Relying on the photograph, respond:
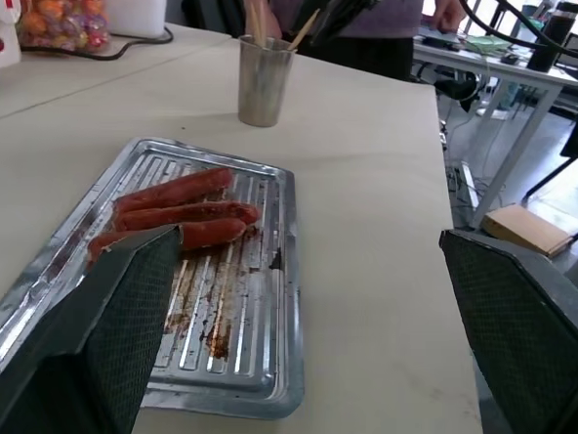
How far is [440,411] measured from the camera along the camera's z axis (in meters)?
0.176

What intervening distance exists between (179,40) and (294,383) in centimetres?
68.7

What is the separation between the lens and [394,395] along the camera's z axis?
17.6cm

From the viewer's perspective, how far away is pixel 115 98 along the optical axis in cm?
40.8

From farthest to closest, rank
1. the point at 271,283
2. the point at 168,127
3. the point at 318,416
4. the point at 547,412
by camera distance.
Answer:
the point at 168,127 > the point at 271,283 > the point at 318,416 > the point at 547,412

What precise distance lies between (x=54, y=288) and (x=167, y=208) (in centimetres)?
7.7

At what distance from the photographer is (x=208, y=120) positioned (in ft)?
1.344

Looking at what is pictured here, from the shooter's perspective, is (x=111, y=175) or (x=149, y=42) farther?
(x=149, y=42)

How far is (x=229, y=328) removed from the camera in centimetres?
18.6

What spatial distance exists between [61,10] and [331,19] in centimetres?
36.1

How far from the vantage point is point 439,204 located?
354 mm

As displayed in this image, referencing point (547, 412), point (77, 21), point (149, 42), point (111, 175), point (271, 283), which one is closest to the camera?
point (547, 412)

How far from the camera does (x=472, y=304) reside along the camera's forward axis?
86mm

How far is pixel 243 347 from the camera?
0.584 feet

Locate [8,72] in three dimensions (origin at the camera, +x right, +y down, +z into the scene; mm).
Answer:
(-305, -157, 408)

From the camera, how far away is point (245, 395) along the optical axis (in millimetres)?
156

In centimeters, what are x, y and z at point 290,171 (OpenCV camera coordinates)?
(0.1, -3.9, 33.5)

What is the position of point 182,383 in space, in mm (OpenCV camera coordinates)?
(-44, 69, 156)

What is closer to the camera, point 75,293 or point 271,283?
point 75,293

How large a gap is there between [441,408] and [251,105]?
335 millimetres

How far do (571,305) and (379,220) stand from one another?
0.242m
